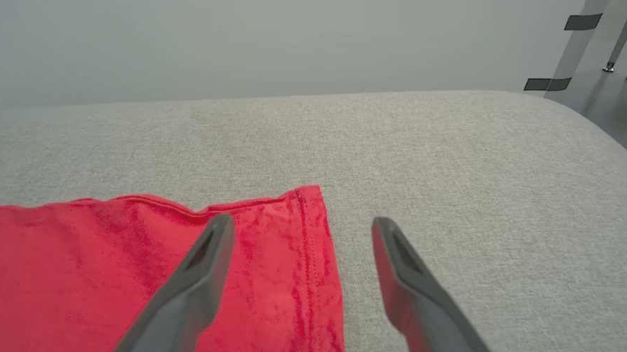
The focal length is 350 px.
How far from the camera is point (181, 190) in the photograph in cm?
25.0

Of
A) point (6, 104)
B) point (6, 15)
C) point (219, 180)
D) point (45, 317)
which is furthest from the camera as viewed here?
point (6, 104)

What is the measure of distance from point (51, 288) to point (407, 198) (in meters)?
0.23

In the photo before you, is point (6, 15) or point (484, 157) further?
point (6, 15)

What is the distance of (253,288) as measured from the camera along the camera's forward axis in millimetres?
185

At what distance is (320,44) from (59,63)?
0.46 m

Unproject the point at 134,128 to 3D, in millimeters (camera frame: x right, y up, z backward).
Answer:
(-174, 47, -327)

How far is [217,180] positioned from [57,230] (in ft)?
0.36

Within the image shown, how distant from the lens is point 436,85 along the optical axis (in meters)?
0.58

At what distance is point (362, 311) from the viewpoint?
18.0cm

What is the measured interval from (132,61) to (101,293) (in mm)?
509

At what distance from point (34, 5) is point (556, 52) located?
81.0 cm

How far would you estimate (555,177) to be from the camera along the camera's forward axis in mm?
276

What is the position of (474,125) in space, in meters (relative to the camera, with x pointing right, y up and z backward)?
(0.149, 0.046, -0.335)

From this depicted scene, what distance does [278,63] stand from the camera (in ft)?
1.86

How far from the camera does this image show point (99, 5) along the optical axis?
518mm

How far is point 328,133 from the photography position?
316 millimetres

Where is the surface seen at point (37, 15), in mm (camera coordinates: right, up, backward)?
(-445, 261, -530)

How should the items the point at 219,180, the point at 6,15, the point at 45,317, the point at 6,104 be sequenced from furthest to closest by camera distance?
the point at 6,104
the point at 6,15
the point at 219,180
the point at 45,317

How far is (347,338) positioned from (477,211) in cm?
13.0

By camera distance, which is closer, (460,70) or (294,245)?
(294,245)

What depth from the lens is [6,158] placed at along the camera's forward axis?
284mm

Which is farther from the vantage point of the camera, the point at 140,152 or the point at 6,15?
the point at 6,15
